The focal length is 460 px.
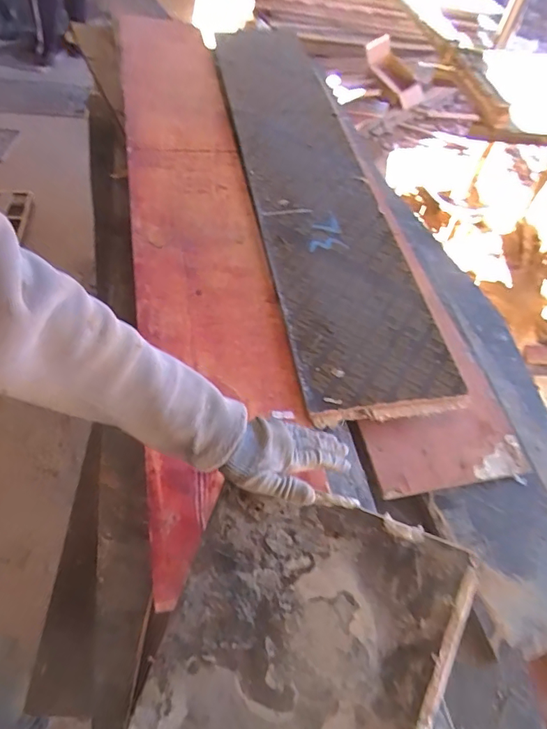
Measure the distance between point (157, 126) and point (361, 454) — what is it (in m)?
0.944

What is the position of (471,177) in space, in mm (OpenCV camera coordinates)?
(969, -915, 2265)

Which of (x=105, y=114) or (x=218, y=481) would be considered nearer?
(x=218, y=481)

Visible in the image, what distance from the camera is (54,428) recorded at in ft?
4.713

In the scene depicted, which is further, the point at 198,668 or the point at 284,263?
the point at 284,263

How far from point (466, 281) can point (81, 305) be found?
104.9cm

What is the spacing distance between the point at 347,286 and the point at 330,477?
0.399 m

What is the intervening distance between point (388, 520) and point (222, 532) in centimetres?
19.0

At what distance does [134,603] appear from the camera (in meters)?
0.669

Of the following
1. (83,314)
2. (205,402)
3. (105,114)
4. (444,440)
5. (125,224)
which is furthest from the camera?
(105,114)

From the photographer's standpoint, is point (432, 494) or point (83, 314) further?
point (432, 494)

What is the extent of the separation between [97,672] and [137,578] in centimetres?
13.2

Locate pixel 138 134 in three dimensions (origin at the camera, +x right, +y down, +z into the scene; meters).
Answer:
(-0.328, -0.561, 1.128)

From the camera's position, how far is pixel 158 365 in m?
0.444

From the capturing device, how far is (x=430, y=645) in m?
0.497

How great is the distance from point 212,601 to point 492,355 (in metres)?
0.827

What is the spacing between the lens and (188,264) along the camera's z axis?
93.1 centimetres

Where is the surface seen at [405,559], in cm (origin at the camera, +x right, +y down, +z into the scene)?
(14.6, 21.7, 51.6)

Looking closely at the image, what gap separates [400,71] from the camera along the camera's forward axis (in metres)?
2.347

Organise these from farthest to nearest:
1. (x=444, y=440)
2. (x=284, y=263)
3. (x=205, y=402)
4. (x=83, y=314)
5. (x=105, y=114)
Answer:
(x=105, y=114)
(x=284, y=263)
(x=444, y=440)
(x=205, y=402)
(x=83, y=314)

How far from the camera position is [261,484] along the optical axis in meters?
0.504

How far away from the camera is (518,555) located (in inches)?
30.01

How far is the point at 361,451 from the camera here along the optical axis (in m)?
0.793
